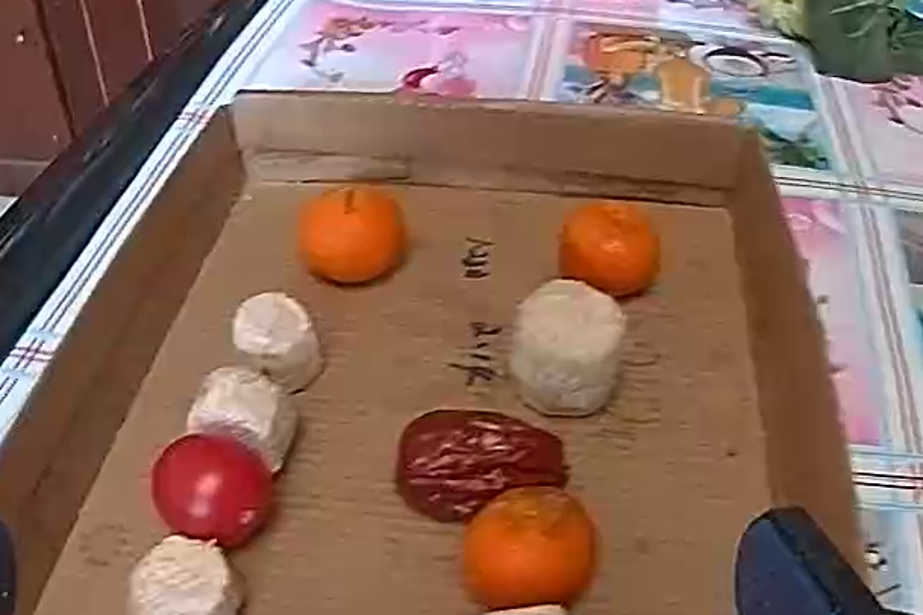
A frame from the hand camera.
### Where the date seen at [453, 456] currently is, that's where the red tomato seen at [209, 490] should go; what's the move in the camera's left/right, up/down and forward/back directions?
6.1 cm right; 0.8 cm up; 0.3 cm forward

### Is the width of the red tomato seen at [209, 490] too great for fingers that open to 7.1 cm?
no

